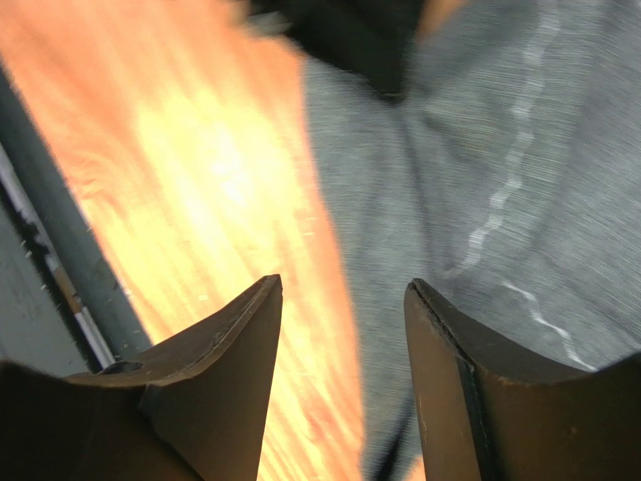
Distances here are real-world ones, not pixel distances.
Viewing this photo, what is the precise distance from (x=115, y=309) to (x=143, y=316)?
0.064 feet

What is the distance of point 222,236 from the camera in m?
0.235

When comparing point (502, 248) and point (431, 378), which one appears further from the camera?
point (502, 248)

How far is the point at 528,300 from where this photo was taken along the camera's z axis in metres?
0.214

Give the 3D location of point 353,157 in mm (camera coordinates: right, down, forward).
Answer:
(18, -43, 223)

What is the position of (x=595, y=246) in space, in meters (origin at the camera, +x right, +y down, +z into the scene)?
(0.138, 0.003, 0.208)

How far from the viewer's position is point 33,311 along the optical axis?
252 millimetres

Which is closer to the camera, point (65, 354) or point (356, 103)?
point (356, 103)

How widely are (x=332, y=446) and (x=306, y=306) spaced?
7.7 cm

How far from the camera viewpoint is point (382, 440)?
0.228m

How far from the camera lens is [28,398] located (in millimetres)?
39

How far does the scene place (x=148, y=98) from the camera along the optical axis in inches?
9.36

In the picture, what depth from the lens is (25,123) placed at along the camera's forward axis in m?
0.251

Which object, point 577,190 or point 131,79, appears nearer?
point 577,190

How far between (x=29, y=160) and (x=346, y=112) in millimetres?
183

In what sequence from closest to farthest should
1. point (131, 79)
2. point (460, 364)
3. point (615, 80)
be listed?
point (460, 364), point (615, 80), point (131, 79)

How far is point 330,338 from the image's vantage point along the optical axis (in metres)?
0.229

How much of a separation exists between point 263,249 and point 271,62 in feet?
0.324

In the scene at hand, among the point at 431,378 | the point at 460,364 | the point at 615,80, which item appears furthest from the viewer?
the point at 615,80

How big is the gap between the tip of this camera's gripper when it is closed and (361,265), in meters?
0.077

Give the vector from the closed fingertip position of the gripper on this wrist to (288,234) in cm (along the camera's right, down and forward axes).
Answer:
(-2.4, -2.0, 8.1)

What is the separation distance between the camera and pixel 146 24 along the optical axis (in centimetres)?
23.6

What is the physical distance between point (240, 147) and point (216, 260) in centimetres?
6.2

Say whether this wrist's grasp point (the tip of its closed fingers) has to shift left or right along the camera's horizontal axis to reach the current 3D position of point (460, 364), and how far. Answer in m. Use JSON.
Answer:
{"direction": "right", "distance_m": 0.018}

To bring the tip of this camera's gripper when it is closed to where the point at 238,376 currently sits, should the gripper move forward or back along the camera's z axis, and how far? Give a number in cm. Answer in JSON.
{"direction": "back", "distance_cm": 5.5}

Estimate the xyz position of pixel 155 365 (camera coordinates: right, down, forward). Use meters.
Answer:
(-0.029, 0.022, 0.077)

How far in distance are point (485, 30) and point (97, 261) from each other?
0.798ft
